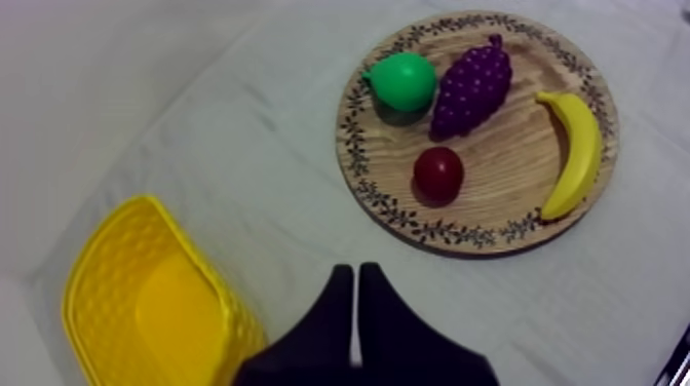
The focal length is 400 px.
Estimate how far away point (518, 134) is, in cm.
40.0
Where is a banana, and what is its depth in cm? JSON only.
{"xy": [574, 154], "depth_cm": 32.9}
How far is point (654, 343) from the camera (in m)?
0.272
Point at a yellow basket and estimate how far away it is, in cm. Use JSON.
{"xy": [154, 308], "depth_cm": 45.0}
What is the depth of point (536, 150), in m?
0.387
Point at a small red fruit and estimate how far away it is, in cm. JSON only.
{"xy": [438, 174], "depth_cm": 36.4}
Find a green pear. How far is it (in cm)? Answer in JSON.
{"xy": [403, 82], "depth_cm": 40.7}
